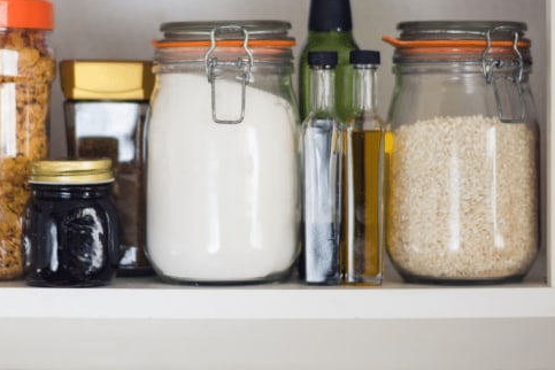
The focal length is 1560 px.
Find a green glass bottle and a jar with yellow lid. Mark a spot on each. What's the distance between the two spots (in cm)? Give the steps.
Green glass bottle: pixel (330, 35), depth ≈ 110.0 cm
Jar with yellow lid: pixel (113, 138), depth ≈ 110.2 cm
Offset across the image ≈ 17.0 cm
Depth offset = 110.2 - 110.0 = 0.2 cm
Total distance = √(offset across the image² + depth offset²) = √(17.0² + 0.2²) = 17.0 cm
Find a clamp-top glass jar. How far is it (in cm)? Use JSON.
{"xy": [463, 153], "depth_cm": 103.6}
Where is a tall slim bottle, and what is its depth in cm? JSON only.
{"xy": [363, 179], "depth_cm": 104.9}
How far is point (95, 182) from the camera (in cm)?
103.9
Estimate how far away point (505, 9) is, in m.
1.238
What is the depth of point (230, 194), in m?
1.034
